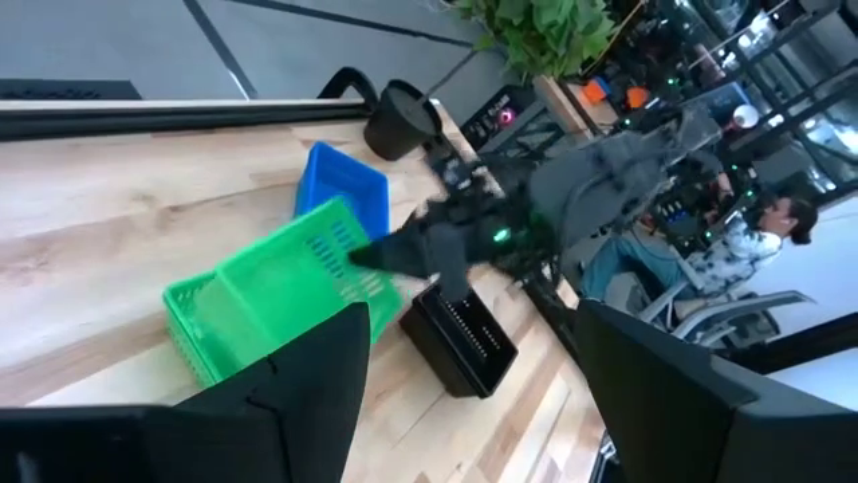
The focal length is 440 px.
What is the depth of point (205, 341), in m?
0.354
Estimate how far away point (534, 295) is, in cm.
88.4
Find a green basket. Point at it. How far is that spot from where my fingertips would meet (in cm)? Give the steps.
Where the fingertips would meet: pixel (473, 322), depth: about 11.0 cm
Green basket: pixel (287, 282), depth: about 39.2 cm
Forward = object depth - fingertip depth = 39.2 - 11.0 = 28.2 cm
Right of the fingertips: about -14.1 cm
Down from the fingertips: about 1.4 cm
Total distance = sqrt(forward^2 + right^2 + down^2) = sqrt(28.2^2 + (-14.1)^2 + 1.4^2) = 31.6 cm
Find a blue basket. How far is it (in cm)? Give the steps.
Pixel: (338, 176)
Edges: (301, 176), (388, 204)
Size in the image = sqrt((388 - 301)^2 + (204 - 176)^2) = 91 px
Physical size: about 12.0 cm
Distance = focal length * physical size / size in the image = 440 * 12.0 / 91 = 58.0 cm
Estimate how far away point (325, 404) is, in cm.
7.5
